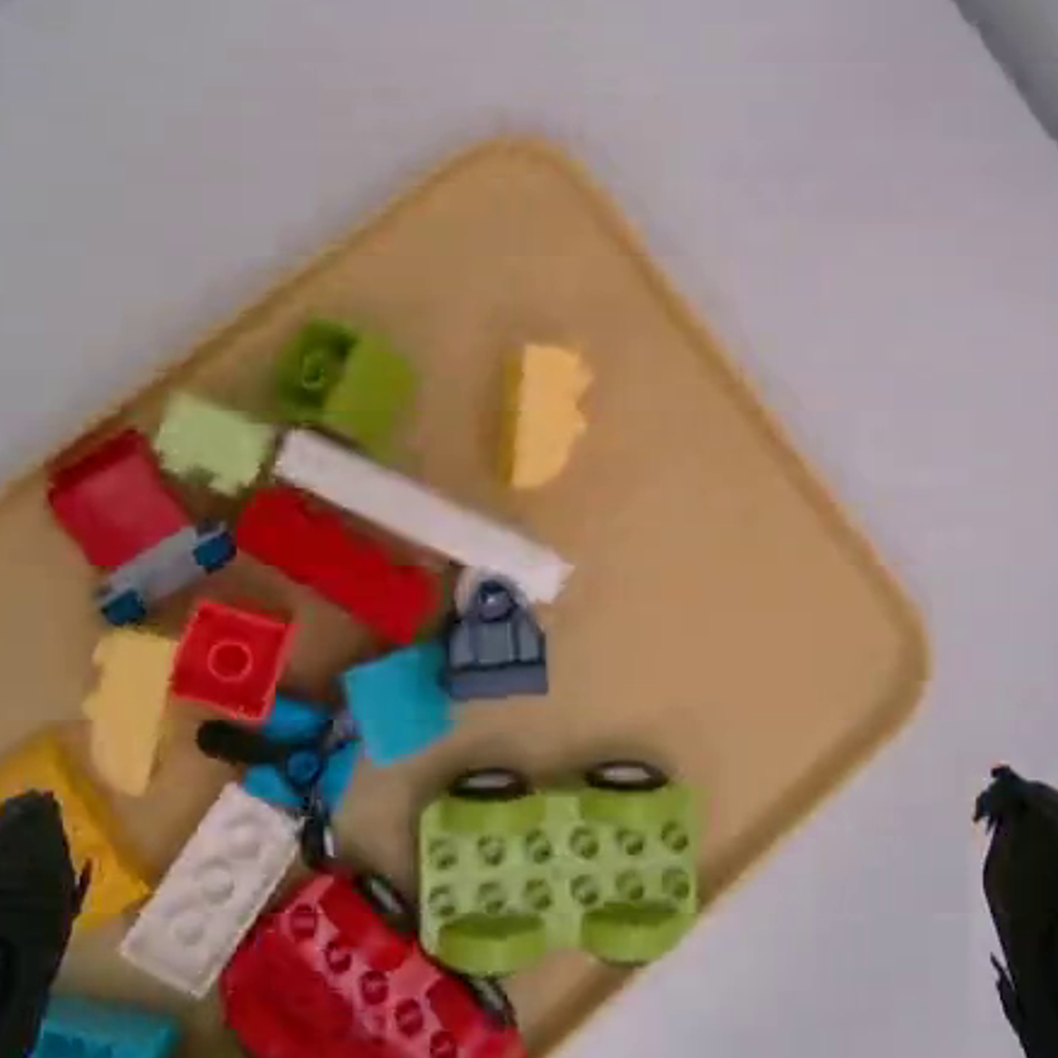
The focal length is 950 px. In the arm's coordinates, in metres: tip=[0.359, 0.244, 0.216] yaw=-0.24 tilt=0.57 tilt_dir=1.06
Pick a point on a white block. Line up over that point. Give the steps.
White block: at (387, 498)
Where the gripper would land: (423, 662)
Offset right in the picture: about -0.012 m
Offset up in the picture: about 0.052 m
Picture right, in the arm's axes = (cos(yaw), sin(yaw)) = (cos(-0.24), sin(-0.24)) = (0.971, -0.238)
Picture up, in the arm's axes = (-sin(yaw), cos(yaw)) = (0.238, 0.971)
Move = offset right * picture right + offset up * picture up = -0.012 * (0.971, -0.238) + 0.052 * (0.238, 0.971) = (0.001, 0.053) m
Target = tip + move = (0.359, 0.244) + (0.001, 0.053) = (0.360, 0.297) m
Distance to move = sqrt(0.001^2 + 0.053^2) = 0.053 m
Lined up before moving (within 0.02 m)? 0.053 >= 0.02, so no
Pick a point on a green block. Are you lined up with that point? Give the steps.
Green block: at (344, 385)
Where the gripper would land: (423, 662)
Offset right in the picture: about -0.026 m
Offset up in the picture: about 0.089 m
Picture right, in the arm's axes = (cos(yaw), sin(yaw)) = (cos(-0.24), sin(-0.24)) = (0.971, -0.238)
Picture up, in the arm's axes = (-sin(yaw), cos(yaw)) = (0.238, 0.971)
Move = offset right * picture right + offset up * picture up = -0.026 * (0.971, -0.238) + 0.089 * (0.238, 0.971) = (-0.004, 0.093) m
Target = tip + move = (0.359, 0.244) + (-0.004, 0.093) = (0.355, 0.337) m
Distance to move = sqrt((-0.004)^2 + 0.093^2) = 0.093 m
Lined up (within 0.02 m)? 0.093 >= 0.02, so no
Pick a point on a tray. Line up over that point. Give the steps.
Tray: at (735, 643)
Where the gripper would land: (423, 662)
Offset right in the picture: about 0.118 m
Offset up in the picture: about 0.002 m
Picture right, in the arm's axes = (cos(yaw), sin(yaw)) = (cos(-0.24), sin(-0.24)) = (0.971, -0.238)
Picture up, in the arm's axes = (-sin(yaw), cos(yaw)) = (0.238, 0.971)
Move = offset right * picture right + offset up * picture up = 0.118 * (0.971, -0.238) + 0.002 * (0.238, 0.971) = (0.115, -0.026) m
Target = tip + move = (0.359, 0.244) + (0.115, -0.026) = (0.474, 0.218) m
Distance to move = sqrt(0.115^2 + (-0.026)^2) = 0.118 m
Lined up before moving (within 0.02 m)? 0.118 >= 0.02, so no
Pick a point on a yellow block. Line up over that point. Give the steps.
Yellow block: at (37, 766)
Where the gripper would land: (423, 662)
Offset right in the picture: about -0.123 m
Offset up in the picture: about -0.032 m
Picture right, in the arm's axes = (cos(yaw), sin(yaw)) = (cos(-0.24), sin(-0.24)) = (0.971, -0.238)
Picture up, in the arm's axes = (-sin(yaw), cos(yaw)) = (0.238, 0.971)
Move = offset right * picture right + offset up * picture up = -0.123 * (0.971, -0.238) + (-0.032) * (0.238, 0.971) = (-0.127, -0.002) m
Target = tip + move = (0.359, 0.244) + (-0.127, -0.002) = (0.232, 0.242) m
Distance to move = sqrt((-0.127)^2 + (-0.002)^2) = 0.127 m
Lined up before moving (within 0.02 m)? 0.127 >= 0.02, so no
